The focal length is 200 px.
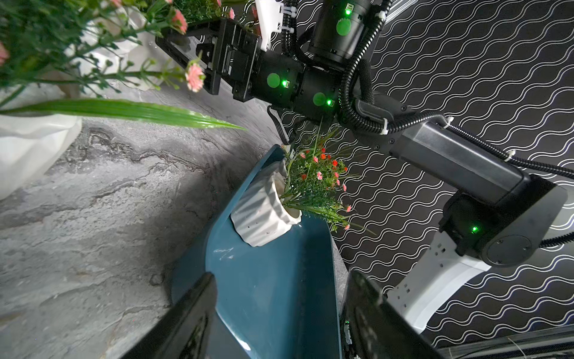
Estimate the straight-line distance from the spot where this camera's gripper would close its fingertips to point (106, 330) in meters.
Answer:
0.149

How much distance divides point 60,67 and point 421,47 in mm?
930

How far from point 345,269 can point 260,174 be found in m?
0.591

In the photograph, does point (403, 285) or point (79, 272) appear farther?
point (403, 285)

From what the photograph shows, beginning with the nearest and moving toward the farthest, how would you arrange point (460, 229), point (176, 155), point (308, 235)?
1. point (176, 155)
2. point (460, 229)
3. point (308, 235)

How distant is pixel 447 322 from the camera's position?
603 mm

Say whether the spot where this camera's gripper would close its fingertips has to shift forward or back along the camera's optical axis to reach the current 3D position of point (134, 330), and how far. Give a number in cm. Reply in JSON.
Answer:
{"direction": "forward", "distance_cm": 6.3}

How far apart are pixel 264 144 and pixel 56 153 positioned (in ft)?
1.527

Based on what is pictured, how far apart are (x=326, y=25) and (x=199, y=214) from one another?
25.6 centimetres

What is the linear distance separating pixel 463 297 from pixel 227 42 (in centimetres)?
85.3

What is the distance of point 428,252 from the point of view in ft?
1.187

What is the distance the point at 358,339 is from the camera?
8.4 centimetres

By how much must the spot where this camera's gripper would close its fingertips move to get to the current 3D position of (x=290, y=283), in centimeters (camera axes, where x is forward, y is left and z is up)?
(26.2, -1.4, -13.7)

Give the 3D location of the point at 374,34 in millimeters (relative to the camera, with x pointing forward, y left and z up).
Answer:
(213, -97, 135)

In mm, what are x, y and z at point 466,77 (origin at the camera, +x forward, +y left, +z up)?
(641, -588, 281)

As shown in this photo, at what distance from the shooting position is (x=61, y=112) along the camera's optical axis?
99 millimetres

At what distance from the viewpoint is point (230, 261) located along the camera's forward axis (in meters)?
0.268

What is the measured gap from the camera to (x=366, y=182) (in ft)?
2.462

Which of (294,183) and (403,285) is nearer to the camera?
(294,183)

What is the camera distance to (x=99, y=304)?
0.483 feet

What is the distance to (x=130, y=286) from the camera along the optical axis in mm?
168

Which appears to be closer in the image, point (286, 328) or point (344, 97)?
point (344, 97)

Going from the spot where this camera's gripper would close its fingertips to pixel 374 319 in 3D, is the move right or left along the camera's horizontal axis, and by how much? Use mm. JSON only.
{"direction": "right", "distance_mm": 32}

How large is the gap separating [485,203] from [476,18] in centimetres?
72.7

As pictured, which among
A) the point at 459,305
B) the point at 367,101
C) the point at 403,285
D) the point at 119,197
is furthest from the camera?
the point at 459,305

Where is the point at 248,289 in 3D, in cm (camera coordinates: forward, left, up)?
(27.4, 4.7, -15.1)

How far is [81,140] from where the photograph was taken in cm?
18.4
